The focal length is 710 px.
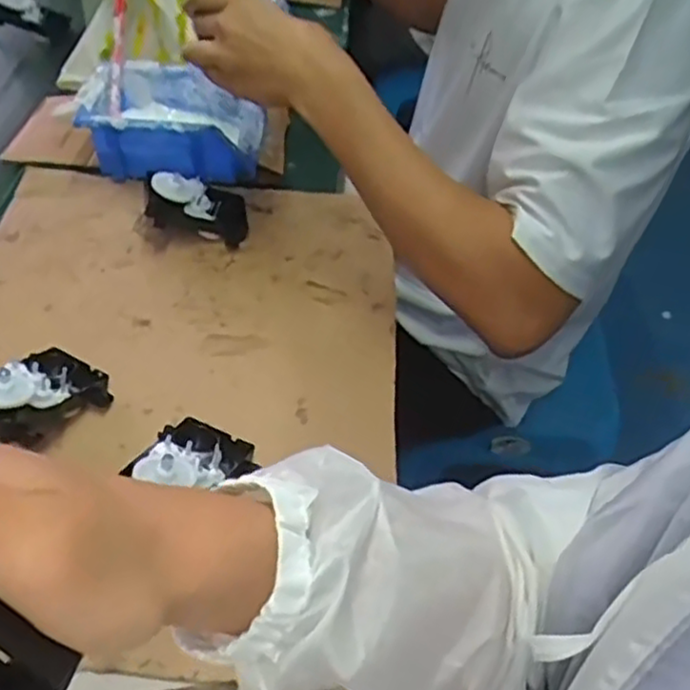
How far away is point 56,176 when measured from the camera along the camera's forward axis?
798mm

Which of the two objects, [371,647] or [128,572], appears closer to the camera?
[128,572]

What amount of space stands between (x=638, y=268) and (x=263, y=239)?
0.592 m

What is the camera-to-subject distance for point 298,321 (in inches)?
26.23

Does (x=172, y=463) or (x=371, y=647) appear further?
(x=172, y=463)

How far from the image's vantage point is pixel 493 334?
1.859 feet

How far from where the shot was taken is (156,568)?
8.42 inches

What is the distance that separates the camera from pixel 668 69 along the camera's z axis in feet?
1.682

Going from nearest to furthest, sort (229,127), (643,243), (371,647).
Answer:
(371,647)
(229,127)
(643,243)

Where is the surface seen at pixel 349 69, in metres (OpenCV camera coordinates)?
(0.003, -0.224, 0.576)

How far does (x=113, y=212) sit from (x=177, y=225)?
0.272ft

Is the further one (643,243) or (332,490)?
(643,243)

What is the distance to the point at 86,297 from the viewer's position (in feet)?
2.178

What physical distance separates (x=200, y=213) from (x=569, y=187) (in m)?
0.369

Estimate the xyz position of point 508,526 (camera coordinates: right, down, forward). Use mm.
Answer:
(83, 92, 361)

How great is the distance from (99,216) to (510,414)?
526 mm

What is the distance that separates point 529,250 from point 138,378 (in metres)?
0.330

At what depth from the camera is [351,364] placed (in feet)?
2.123

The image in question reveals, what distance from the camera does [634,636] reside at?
10.40 inches

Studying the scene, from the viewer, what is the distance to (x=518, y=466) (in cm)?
98.5

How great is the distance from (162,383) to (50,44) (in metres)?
0.809

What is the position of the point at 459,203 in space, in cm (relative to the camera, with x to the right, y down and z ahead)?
(8.7, -10.7, 53.6)

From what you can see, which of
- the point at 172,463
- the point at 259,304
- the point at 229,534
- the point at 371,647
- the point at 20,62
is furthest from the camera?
the point at 20,62
